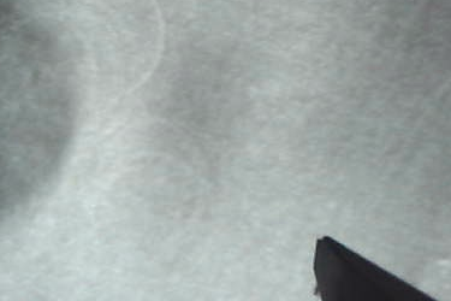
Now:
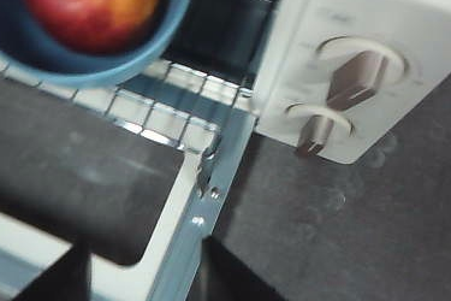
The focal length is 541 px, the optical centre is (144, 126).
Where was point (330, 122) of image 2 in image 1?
out of view
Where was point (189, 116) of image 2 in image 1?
out of view
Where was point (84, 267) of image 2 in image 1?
on the gripper
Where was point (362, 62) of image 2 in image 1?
out of view
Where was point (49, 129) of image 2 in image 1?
out of view
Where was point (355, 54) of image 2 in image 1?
out of view
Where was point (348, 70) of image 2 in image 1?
out of view
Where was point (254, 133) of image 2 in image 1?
out of view
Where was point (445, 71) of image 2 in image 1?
out of view
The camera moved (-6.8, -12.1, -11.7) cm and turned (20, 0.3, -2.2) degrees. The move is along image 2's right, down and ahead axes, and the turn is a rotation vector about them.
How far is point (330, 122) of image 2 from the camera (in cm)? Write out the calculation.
In image 1: out of view, so can't triangulate
Estimated depth ≈ 29.2 cm
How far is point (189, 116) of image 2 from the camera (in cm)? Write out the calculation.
In image 1: out of view, so can't triangulate
Estimated depth ≈ 35.5 cm
